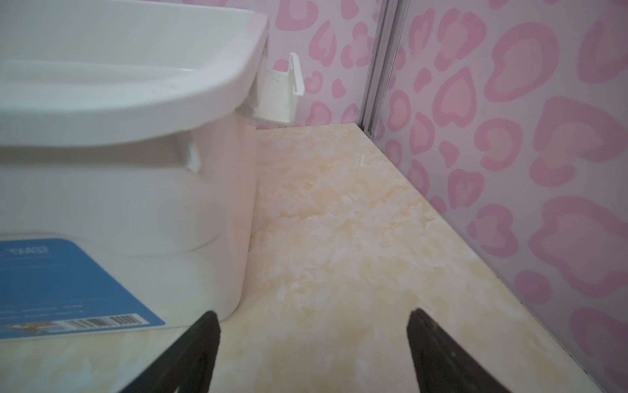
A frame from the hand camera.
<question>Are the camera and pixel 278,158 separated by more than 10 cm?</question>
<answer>Yes</answer>
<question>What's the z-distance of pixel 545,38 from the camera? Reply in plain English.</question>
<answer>About 21.8 cm.</answer>
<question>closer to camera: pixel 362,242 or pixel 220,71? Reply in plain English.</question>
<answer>pixel 220,71</answer>
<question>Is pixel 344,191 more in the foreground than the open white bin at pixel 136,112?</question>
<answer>No</answer>
